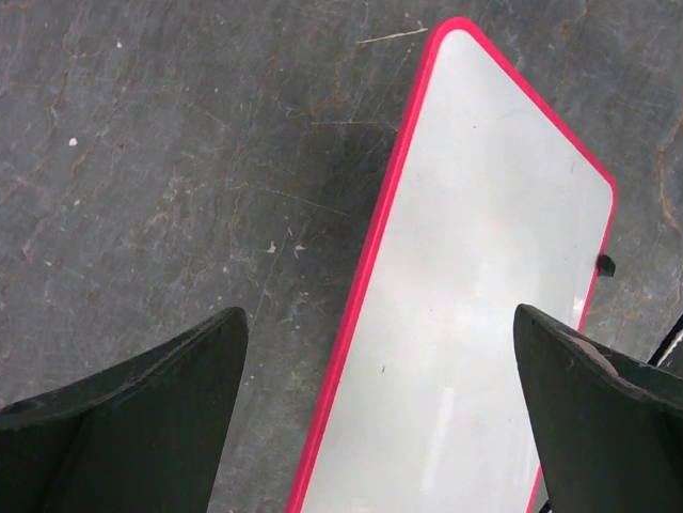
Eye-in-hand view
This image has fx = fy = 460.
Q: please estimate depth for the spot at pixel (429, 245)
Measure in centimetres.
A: 24.6 centimetres
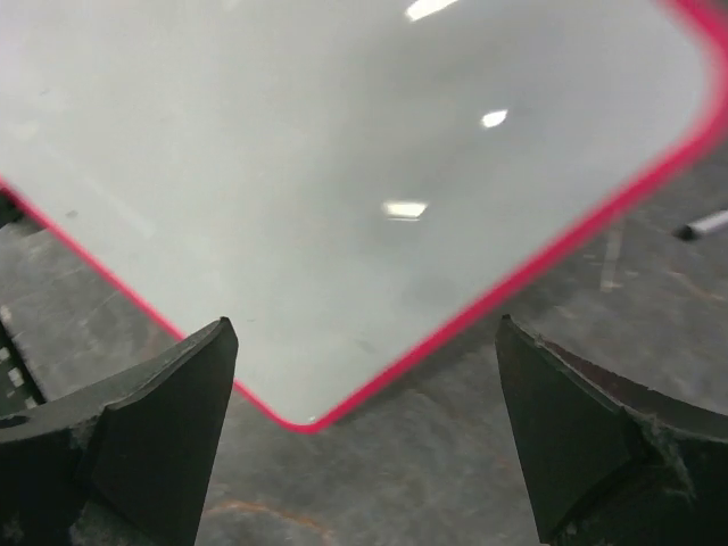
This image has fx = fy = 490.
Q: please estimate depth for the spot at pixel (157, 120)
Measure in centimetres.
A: 21.8 centimetres
